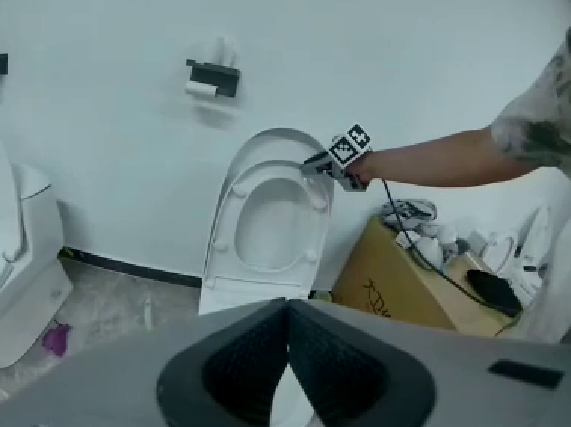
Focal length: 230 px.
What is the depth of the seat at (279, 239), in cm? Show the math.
True span ~ 36.0 cm
Endpoints: (217, 224), (321, 250)
Apparent span = sqrt((321 - 217)**2 + (250 - 224)**2) = 107 px
Depth = focal length * true span / apparent span = 230 * 36.0 / 107 = 77.4 cm
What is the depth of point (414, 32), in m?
0.751
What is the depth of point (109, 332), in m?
0.799
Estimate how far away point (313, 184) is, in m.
0.694
